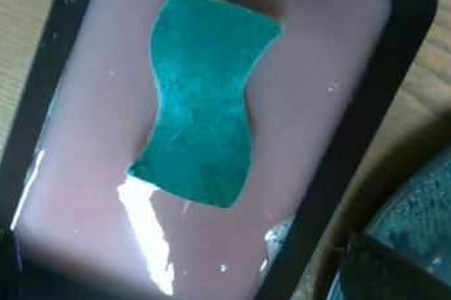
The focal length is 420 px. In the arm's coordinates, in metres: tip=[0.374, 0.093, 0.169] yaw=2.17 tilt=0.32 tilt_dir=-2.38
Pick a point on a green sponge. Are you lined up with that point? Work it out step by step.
Green sponge: pixel (206, 98)
Where the gripper would land: (193, 128)
Gap right in the picture ~ 0.007 m
Gap up in the picture ~ 0.017 m
Picture right, in the arm's axes = (cos(yaw), sin(yaw)) = (cos(2.17), sin(2.17)) = (-0.564, 0.826)
Picture up, in the arm's axes = (-sin(yaw), cos(yaw)) = (-0.826, -0.564)
Move = gap right * picture right + gap up * picture up = 0.007 * (-0.564, 0.826) + 0.017 * (-0.826, -0.564) = (-0.018, -0.004) m
New position = tip + move = (0.374, 0.093) + (-0.018, -0.004) = (0.356, 0.089) m
Distance to move = sqrt((-0.018)**2 + (-0.004)**2) = 0.018 m
Lined up (within 0.02 m)? 0.018 < 0.02, so yes
